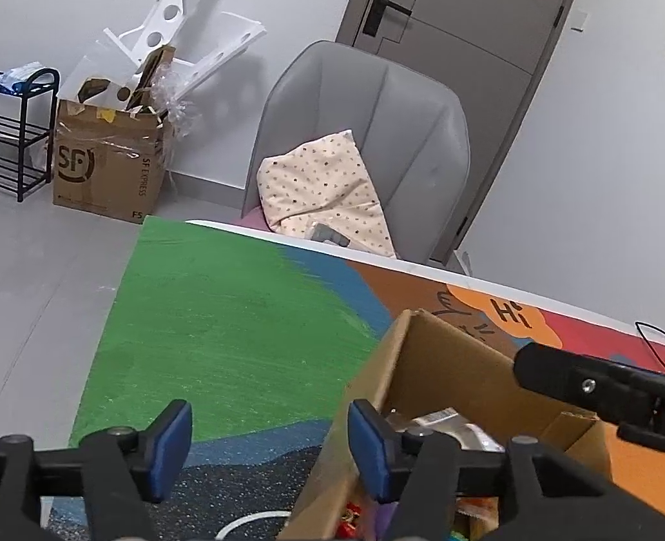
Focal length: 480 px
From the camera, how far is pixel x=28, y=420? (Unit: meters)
0.944 m

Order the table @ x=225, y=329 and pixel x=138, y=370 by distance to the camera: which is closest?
pixel x=138, y=370

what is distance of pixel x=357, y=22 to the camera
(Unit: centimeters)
171.8 cm

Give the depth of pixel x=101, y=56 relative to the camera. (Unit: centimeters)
138.1 cm

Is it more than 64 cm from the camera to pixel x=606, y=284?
yes

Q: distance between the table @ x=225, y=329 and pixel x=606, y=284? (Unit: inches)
54.2 in

